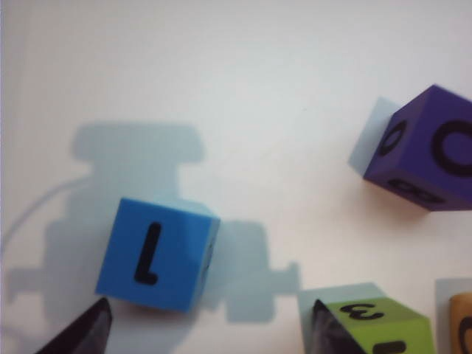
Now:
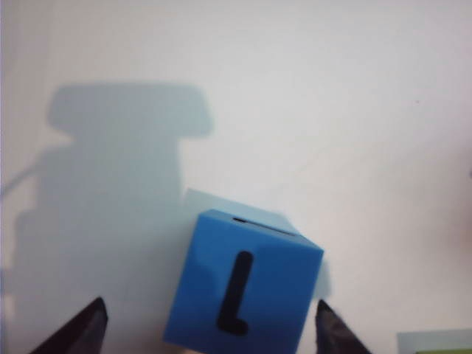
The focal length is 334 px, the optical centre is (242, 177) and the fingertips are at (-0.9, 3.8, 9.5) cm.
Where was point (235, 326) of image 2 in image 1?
[148, 278]
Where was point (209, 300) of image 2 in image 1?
[128, 261]
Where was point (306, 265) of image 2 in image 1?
[201, 228]
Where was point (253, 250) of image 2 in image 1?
[161, 221]
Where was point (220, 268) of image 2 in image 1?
[137, 236]
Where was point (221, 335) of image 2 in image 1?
[138, 285]
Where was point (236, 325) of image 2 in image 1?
[148, 277]
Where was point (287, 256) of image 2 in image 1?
[186, 223]
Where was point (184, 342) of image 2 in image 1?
[110, 293]
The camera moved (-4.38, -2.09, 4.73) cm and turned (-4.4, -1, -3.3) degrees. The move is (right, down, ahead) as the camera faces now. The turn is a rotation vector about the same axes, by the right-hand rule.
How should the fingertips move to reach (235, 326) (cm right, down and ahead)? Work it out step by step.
In image 1: (148, 278)
Lens distortion: small
Without the rotation = (148, 278) rotated by (4.4, 1, 3.3) degrees = (151, 245)
Disparity in x = 151 − 235 = -84 px
Pixels from centre = 151 − 242 = -91 px
Depth = (focal length × move right − pixels from centre × move ahead) ÷ disparity = (334 × (-4.38) − (-91) × 4.73) ÷ (-84) = (-1462.92 − (-430.43)) ÷ (-84) = -1032.49 ÷ (-84) = 12.3 cm
Right of the camera = (x − centre x) × depth ÷ focal length = (235 − 242) × 12.3 ÷ 334 = -0.3 cm
Down from the camera = (y − centre y) × depth ÷ focal length = (326 − 177) × 12.3 ÷ 334 = 5.5 cm
From the fingertips = (right, down, depth) − fingertips = (-0.3, 5.5, 12.3) − (-0.9, 3.8, 9.5) = (0.6, 1.7, 2.8) cm
Would the fingertips close on that exact spot? no
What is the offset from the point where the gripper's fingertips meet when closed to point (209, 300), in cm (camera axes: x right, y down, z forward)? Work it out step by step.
In image 1: (128, 261)
Lens distortion: small
Without the rotation = (128, 261) rotated by (4.4, 1, 3.3) degrees = (132, 227)
Disparity in x = 132 − 209 = -77 px
Pixels from centre = 132 − 242 = -110 px
Depth = (focal length × move right − pixels from centre × move ahead) ÷ disparity = (334 × (-4.38) − (-110) × 4.73) ÷ (-77) = (-1462.92 − (-520.3)) ÷ (-77) = -942.62 ÷ (-77) = 12.2 cm
Right of the camera = (x − centre x) × depth ÷ focal length = (209 − 242) × 12.2 ÷ 334 = -1.2 cm
Down from the camera = (y − centre y) × depth ÷ focal length = (300 − 177) × 12.2 ÷ 334 = 4.5 cm
From the fingertips = (right, down, depth) − fingertips = (-1.2, 4.5, 12.2) − (-0.9, 3.8, 9.5) = (-0.3, 0.7, 2.7) cm
Would the fingertips close on that exact spot? no
